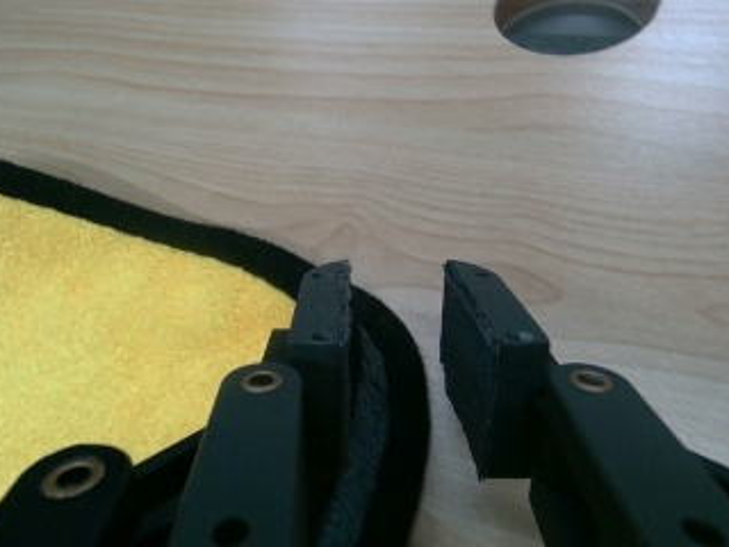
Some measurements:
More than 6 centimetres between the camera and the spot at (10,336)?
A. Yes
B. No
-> A.
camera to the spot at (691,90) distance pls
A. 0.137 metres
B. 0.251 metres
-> A.
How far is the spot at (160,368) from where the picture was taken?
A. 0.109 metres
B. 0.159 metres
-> A.
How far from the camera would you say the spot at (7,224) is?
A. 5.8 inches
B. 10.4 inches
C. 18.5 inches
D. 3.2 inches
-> A.
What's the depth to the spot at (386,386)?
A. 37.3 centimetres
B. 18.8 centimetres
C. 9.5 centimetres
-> C.
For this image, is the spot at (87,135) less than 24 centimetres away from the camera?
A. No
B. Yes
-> B.
